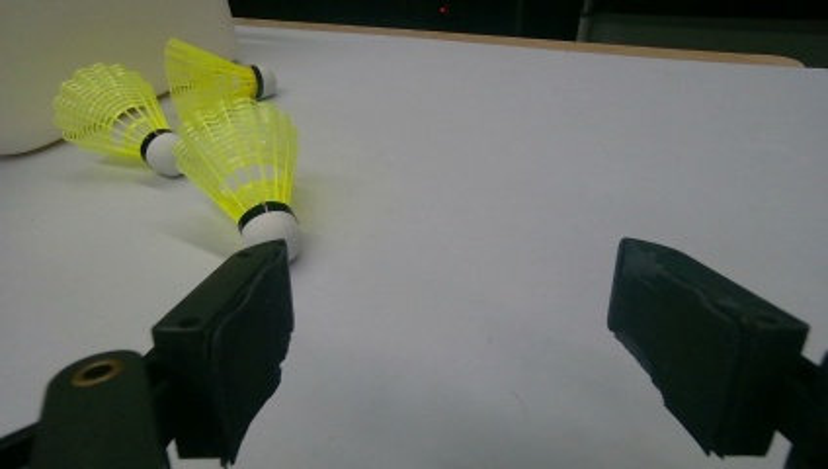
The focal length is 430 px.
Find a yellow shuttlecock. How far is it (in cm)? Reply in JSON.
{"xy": [110, 120], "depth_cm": 26.5}
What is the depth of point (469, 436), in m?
0.138
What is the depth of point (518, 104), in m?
0.326
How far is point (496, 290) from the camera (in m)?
0.185
